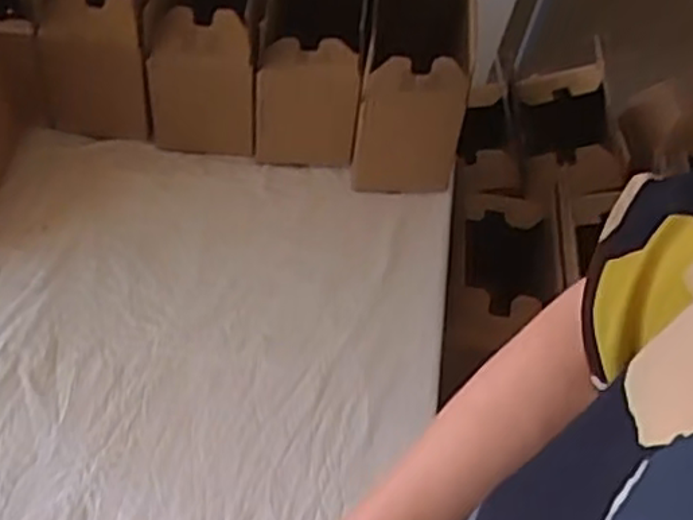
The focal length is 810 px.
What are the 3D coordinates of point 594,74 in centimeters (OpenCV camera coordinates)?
(33.2, -25.0, 114.0)

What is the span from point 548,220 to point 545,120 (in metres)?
0.18

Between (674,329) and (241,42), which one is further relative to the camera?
(241,42)

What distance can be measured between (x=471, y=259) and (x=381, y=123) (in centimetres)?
21.5

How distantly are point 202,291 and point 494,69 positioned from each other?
671 mm

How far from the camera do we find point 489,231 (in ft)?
3.19

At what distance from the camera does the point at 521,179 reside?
3.464 feet

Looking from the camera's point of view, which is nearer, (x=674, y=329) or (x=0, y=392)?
(x=674, y=329)

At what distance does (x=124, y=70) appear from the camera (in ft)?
2.75

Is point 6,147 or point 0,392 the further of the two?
point 6,147

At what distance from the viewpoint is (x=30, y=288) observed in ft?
2.53

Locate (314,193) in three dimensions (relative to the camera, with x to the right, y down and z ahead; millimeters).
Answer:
(-37, -72, 891)

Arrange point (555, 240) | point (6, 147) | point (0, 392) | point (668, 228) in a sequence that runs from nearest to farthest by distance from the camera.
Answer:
point (668, 228), point (0, 392), point (6, 147), point (555, 240)

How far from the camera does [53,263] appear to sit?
786 millimetres

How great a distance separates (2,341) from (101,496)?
0.624 feet

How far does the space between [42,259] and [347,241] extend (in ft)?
1.02

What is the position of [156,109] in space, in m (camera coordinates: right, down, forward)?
(-0.206, -0.161, 0.868)

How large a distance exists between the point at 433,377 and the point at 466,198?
0.33m

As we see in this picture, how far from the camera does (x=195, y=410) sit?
28.40 inches

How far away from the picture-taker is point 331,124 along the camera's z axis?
880mm

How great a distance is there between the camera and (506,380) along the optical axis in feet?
1.44

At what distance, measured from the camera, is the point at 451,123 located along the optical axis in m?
0.82

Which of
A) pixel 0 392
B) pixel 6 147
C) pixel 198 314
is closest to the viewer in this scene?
pixel 0 392
